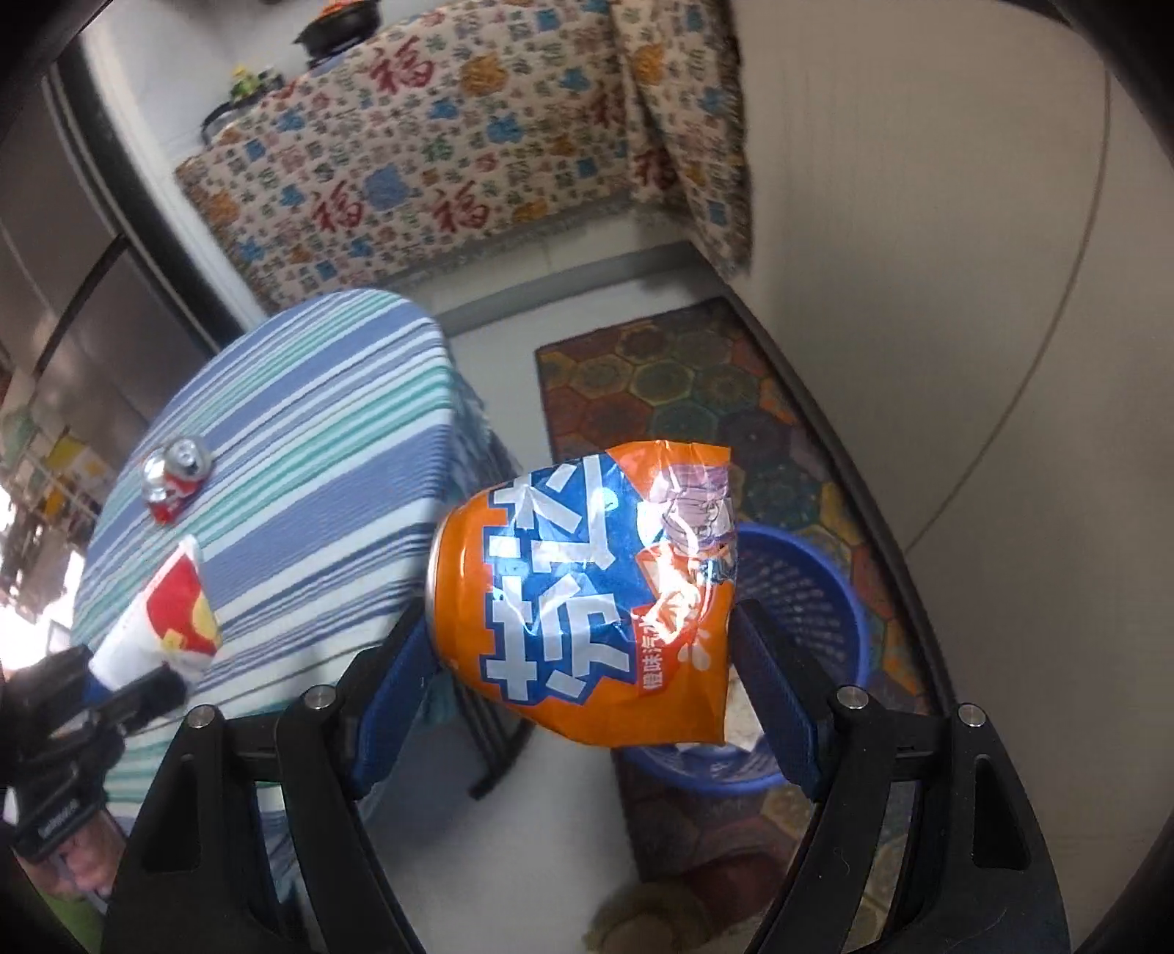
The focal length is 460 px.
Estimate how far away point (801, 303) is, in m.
0.559
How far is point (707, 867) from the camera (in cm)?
42.0
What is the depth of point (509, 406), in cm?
90.8
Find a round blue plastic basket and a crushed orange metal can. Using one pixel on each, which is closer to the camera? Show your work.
Round blue plastic basket: pixel (822, 588), depth ~ 37.7 cm
Crushed orange metal can: pixel (588, 588), depth ~ 9.9 cm
Comparison: 9.9 < 37.7
Closer to the camera: crushed orange metal can
